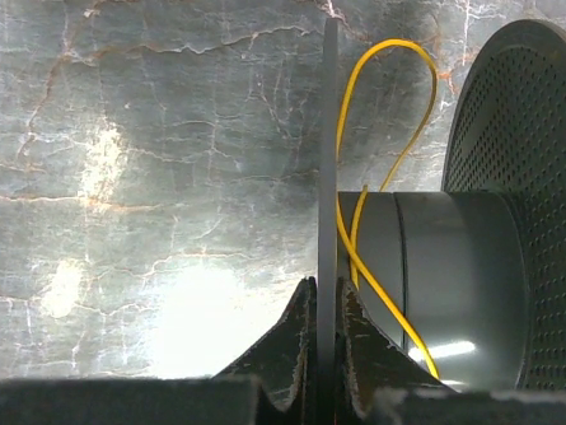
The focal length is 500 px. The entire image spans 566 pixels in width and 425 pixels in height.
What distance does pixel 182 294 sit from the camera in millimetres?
283

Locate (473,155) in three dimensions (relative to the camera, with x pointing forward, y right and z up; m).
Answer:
(0.199, 0.078, 0.023)

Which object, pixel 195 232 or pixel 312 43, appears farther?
pixel 195 232

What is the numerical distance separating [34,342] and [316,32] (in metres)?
0.203

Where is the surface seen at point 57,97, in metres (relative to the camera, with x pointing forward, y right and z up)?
(0.195, -0.083, 0.043)

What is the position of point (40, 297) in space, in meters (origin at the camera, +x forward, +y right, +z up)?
(0.243, -0.113, -0.040)

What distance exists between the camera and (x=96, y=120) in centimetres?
20.5

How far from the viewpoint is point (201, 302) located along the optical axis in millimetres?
293

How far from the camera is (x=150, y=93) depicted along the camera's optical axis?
208 mm

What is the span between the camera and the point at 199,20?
199mm

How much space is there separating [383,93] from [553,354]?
169 mm

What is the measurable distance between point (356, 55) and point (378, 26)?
0.017m

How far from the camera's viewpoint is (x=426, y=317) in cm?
15.5

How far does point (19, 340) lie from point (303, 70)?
7.42 inches

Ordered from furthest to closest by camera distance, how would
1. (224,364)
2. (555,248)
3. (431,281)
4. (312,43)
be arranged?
(224,364) → (312,43) → (431,281) → (555,248)

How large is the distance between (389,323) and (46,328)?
181 mm

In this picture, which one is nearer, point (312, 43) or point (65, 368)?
point (312, 43)

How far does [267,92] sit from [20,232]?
0.121m

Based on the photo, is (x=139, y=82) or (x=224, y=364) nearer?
(x=139, y=82)

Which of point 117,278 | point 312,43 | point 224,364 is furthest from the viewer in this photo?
point 224,364

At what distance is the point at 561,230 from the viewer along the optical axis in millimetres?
123

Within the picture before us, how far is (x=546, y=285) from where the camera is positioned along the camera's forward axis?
0.133 metres

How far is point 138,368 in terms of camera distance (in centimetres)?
30.3
